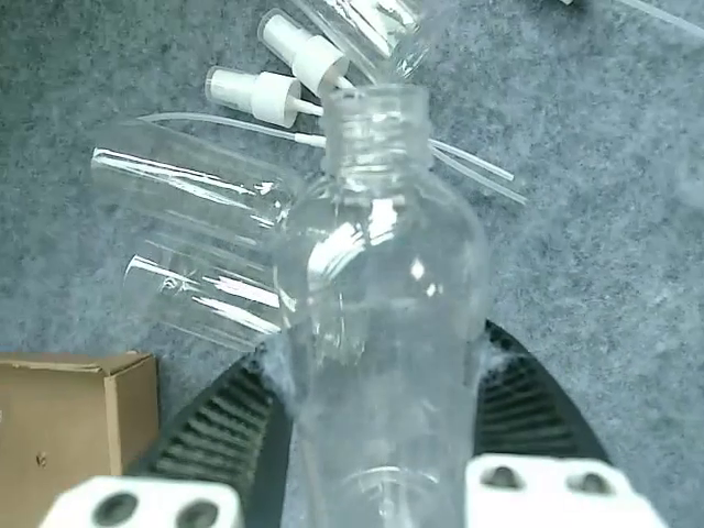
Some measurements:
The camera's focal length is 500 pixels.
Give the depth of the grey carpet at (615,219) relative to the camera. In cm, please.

23.5 cm

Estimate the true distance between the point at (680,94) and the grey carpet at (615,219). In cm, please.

6.3 cm

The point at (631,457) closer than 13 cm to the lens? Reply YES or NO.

NO

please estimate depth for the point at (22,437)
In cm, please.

26.9 cm

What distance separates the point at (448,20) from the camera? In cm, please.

23.5 cm

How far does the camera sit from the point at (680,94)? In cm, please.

22.8 cm

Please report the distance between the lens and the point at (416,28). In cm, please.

23.6 cm

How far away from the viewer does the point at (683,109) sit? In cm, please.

22.8 cm

